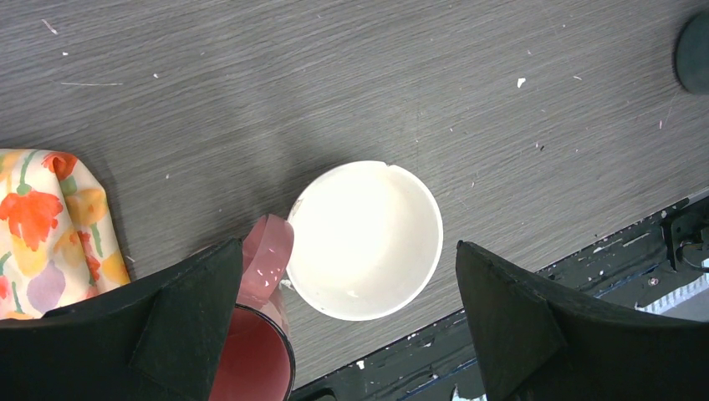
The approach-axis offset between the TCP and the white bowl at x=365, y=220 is 4.1 inches.
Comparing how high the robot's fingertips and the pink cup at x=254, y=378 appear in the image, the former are higher.
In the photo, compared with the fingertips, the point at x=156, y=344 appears lower.
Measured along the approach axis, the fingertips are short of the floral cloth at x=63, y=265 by 1.2 inches.
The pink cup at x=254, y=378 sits 8.8 inches from the camera.
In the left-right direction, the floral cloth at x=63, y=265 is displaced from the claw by 7.1 inches to the left.
